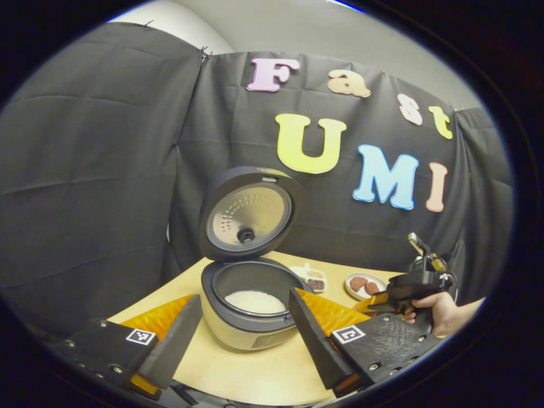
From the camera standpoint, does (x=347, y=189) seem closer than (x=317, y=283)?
No

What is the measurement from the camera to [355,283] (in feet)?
2.121

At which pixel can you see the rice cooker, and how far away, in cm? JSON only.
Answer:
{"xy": [243, 317], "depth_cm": 26.8}

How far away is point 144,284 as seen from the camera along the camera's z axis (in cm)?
73.9

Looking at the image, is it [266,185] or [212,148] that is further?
[212,148]

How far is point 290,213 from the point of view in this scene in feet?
1.507

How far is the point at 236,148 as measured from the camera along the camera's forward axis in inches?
35.70

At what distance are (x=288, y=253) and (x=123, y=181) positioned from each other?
92.1 centimetres

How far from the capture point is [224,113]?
887mm

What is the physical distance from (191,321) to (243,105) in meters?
1.061

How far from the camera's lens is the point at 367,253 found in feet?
2.876

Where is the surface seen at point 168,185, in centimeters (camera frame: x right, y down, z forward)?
(-55.8, -12.2, 86.1)

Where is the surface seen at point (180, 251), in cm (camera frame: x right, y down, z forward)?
(-56.7, 34.0, 99.8)

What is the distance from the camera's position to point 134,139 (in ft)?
1.988

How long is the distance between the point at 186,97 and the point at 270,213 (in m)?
0.983

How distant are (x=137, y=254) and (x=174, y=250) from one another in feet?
0.958

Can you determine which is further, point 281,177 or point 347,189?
point 347,189

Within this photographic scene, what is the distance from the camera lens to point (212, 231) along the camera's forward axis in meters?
0.381
